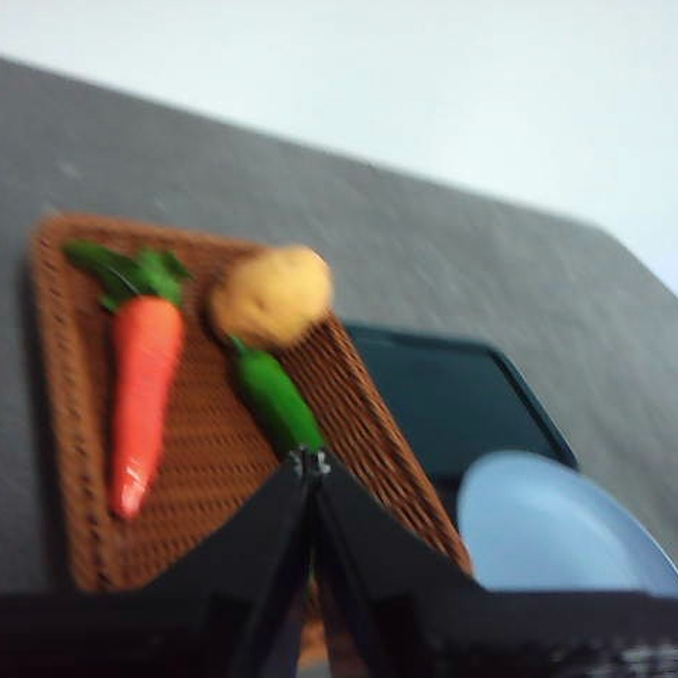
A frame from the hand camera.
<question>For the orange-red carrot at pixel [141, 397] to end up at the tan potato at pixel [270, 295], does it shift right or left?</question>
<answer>right</answer>
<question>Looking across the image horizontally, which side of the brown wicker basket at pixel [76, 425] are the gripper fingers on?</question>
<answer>right</answer>
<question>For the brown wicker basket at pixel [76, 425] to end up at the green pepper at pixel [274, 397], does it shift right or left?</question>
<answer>right</answer>
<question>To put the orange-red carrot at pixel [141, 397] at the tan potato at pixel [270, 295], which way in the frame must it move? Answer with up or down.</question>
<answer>up</answer>
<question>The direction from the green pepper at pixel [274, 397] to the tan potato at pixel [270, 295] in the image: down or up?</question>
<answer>up</answer>
